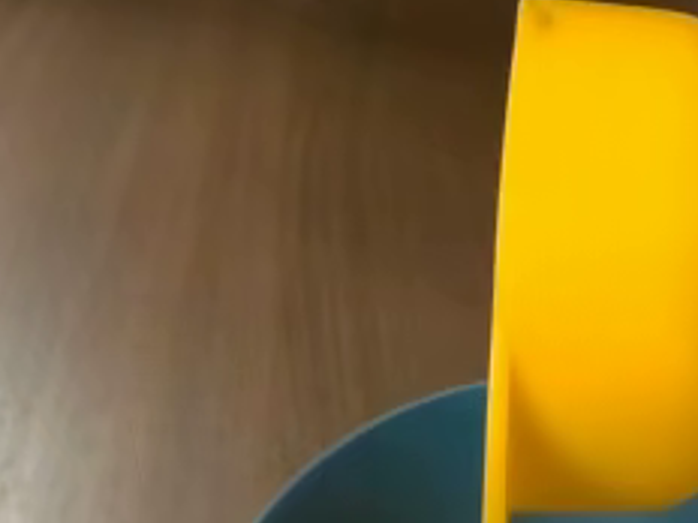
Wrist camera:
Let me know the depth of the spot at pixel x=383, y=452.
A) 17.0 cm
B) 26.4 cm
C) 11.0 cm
B
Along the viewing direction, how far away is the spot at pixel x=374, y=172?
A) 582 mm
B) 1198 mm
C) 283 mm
A
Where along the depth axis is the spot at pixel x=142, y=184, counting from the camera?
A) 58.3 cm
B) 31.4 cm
A
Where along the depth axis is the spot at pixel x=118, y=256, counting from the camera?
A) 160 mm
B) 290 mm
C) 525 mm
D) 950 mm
C
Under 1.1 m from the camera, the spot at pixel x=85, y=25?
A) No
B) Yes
B
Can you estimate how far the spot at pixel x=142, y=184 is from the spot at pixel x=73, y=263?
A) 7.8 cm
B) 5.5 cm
A
